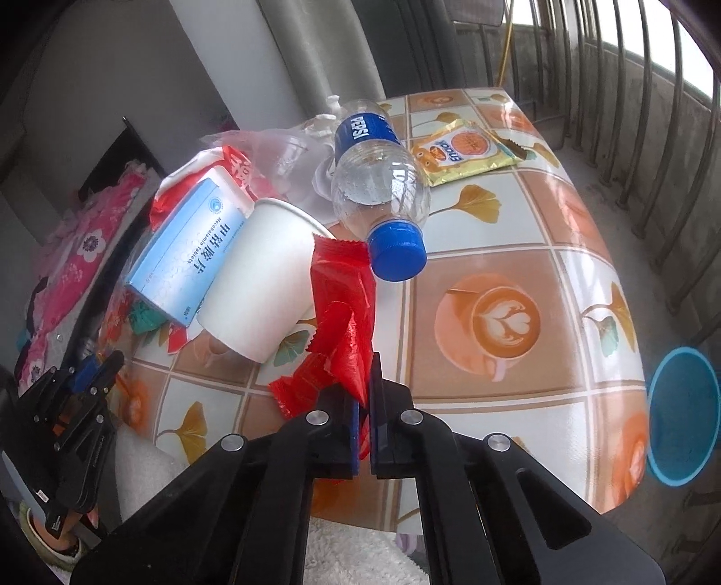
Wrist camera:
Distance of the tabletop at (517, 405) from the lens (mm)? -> roughly 116 mm
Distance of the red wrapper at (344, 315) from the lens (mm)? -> roughly 102 mm
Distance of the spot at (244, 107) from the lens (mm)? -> roughly 769 mm
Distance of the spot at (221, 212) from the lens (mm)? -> roughly 229 mm
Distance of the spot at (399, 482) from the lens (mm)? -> roughly 112 mm
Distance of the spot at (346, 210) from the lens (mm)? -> roughly 160 mm
